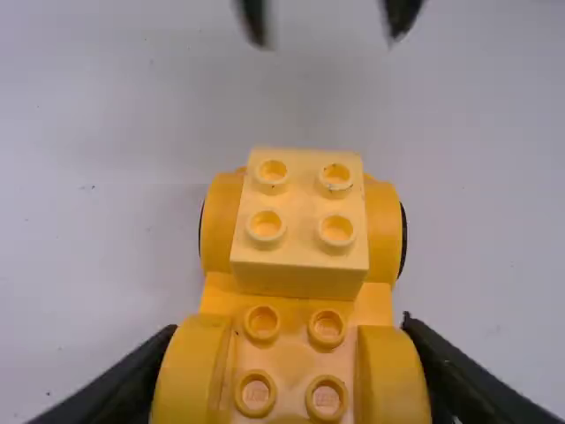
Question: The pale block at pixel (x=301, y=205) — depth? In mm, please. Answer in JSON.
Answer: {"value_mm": 87}

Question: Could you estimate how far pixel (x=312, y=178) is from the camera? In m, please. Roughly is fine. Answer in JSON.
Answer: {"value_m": 0.09}

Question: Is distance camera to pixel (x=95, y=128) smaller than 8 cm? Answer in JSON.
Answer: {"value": false}

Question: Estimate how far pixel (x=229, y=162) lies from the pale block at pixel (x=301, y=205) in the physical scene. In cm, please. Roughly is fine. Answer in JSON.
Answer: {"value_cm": 7}

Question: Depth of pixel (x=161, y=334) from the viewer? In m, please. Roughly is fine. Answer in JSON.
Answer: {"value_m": 0.08}

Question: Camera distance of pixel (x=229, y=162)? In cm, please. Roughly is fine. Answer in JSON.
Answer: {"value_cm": 15}

